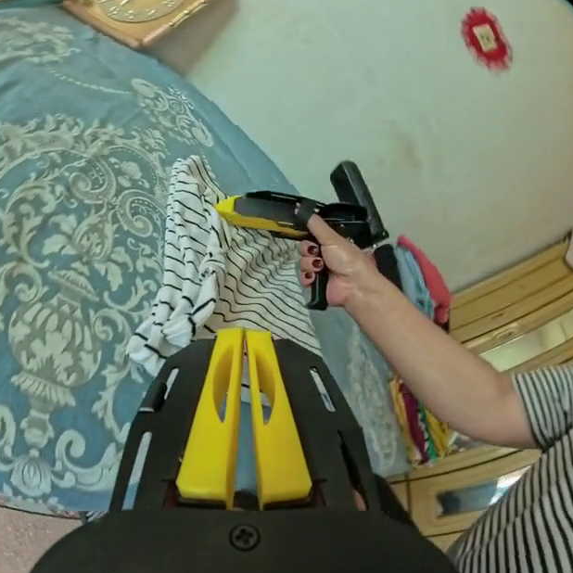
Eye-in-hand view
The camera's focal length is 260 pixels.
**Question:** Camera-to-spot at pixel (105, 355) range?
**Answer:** 7.3 inches

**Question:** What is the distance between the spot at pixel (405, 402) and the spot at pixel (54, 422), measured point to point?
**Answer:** 51.0 inches

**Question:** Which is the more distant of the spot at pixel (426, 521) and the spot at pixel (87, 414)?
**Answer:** the spot at pixel (426, 521)

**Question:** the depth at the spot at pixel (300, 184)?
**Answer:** 48.4 inches

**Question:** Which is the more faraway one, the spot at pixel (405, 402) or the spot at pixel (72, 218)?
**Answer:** the spot at pixel (405, 402)

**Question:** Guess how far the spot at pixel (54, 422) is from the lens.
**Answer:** 4.7 inches

